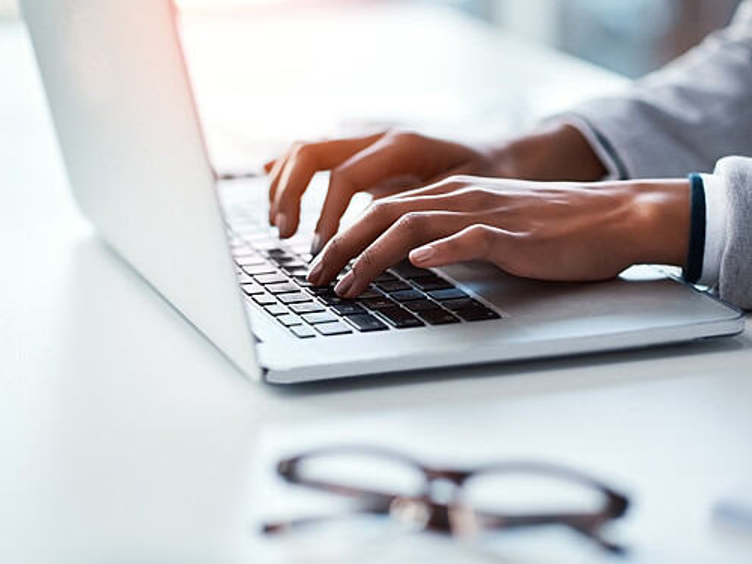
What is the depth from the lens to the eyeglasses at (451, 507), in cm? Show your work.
Opposite edges: (283, 480), (630, 500)
Real span across the line of sight ~ 15.4 cm
Apparent span = sqrt((630 - 283)**2 + (500 - 480)**2) = 348 px
Focal length ~ 1290 px
Depth = focal length * real span / apparent span = 1290 * 15.4 / 348 = 57.1 cm
